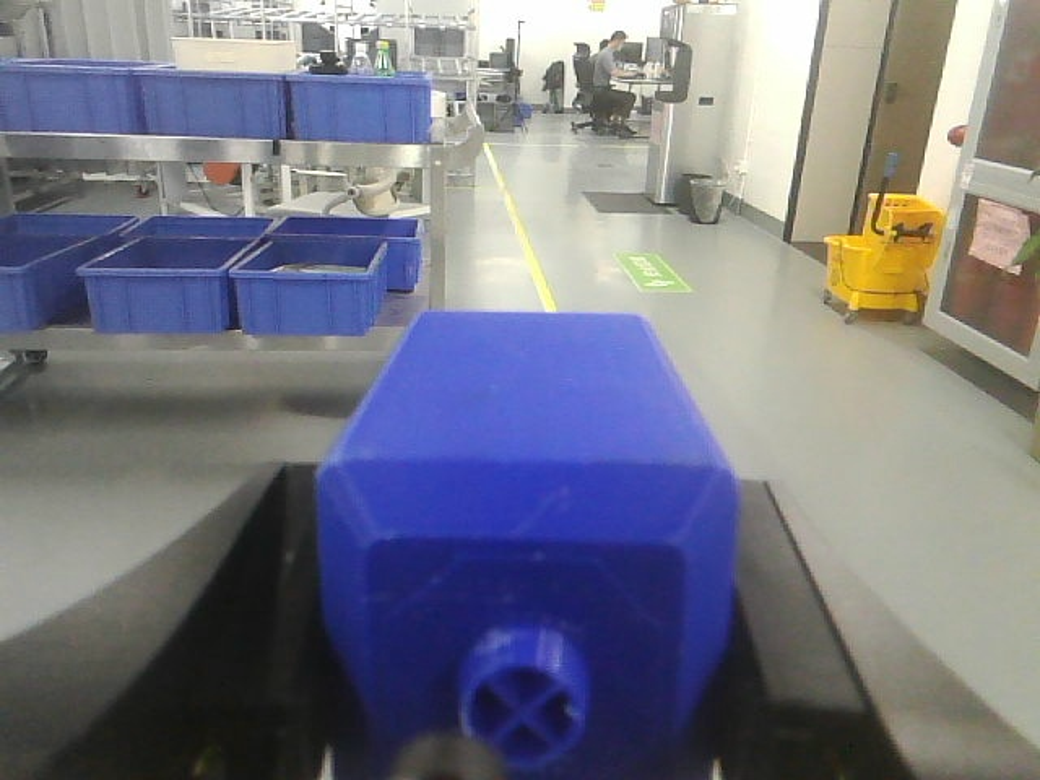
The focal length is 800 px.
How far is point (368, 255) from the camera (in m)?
2.362
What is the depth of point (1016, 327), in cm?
274.5
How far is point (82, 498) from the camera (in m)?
1.918
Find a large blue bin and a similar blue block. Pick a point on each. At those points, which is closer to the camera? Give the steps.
Large blue bin: at (528, 483), depth ≈ 8.2 cm
Similar blue block: at (355, 109), depth ≈ 189.0 cm
Comparison: 8.2 < 189.0
Closer: large blue bin
